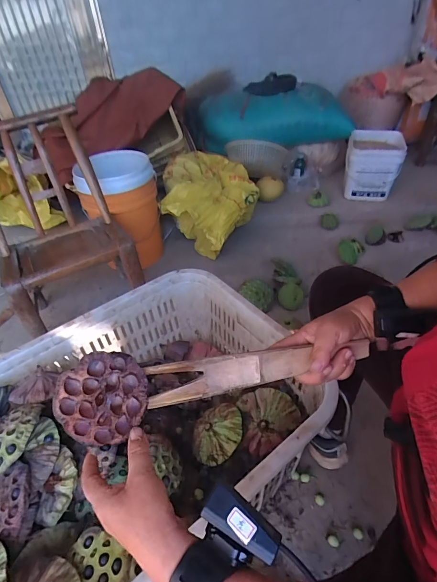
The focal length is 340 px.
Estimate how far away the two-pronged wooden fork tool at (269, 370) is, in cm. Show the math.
Opposite edges: (149, 398), (369, 355)
Physical size across the view ~ 28.3 cm
Size in pixels = sqrt((369 - 149)**2 + (398 - 355)**2) = 224 px
Depth = focal length * physical size / size in pixels = 340 * 28.3 / 224 = 43.0 cm
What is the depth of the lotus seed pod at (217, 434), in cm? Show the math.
Opposite edges: (218, 404), (217, 465)
Physical size across the view ~ 12.3 cm
Size in pixels = sqrt((218 - 217)**2 + (465 - 404)**2) = 61 px
Depth = focal length * physical size / size in pixels = 340 * 12.3 / 61 = 68.6 cm
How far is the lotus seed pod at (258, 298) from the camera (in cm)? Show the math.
Opposite edges: (242, 283), (272, 305)
Physical size across the view ~ 13.5 cm
Size in pixels = sqrt((272 - 242)**2 + (305 - 283)**2) = 37 px
Depth = focal length * physical size / size in pixels = 340 * 13.5 / 37 = 124.1 cm
